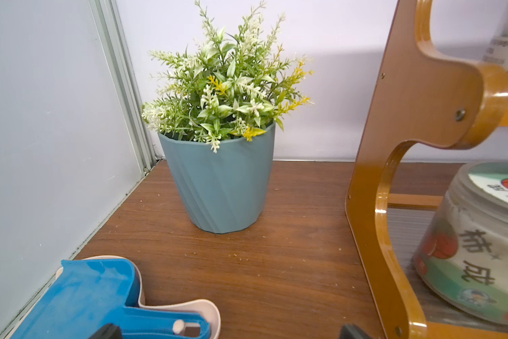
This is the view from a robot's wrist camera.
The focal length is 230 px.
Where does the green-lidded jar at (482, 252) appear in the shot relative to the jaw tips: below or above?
The green-lidded jar at (482, 252) appears above the jaw tips in the shot.
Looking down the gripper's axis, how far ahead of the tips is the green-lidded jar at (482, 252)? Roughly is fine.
That'd be 6 centimetres.
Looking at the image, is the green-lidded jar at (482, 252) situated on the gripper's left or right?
I'd say right.
